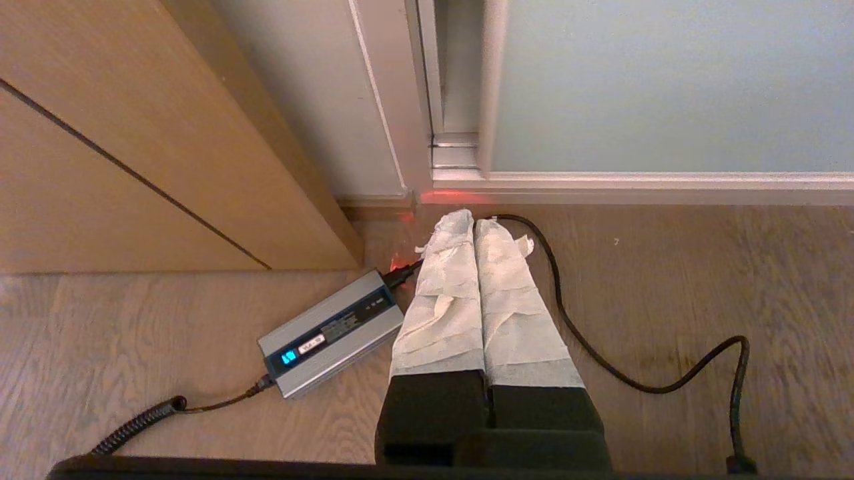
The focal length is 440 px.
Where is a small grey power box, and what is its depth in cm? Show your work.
Position in the image: (354, 321)
Endpoints: (269, 373), (393, 297)
Apparent span = √((393 − 269)² + (373 − 297)²) = 145 px
True span ≈ 22.1 cm
Distance = focal length × true span ÷ apparent span = 440 × 22.1 ÷ 145 = 67.1 cm
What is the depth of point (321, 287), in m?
0.76
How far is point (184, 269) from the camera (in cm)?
75.4
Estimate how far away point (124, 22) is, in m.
0.27
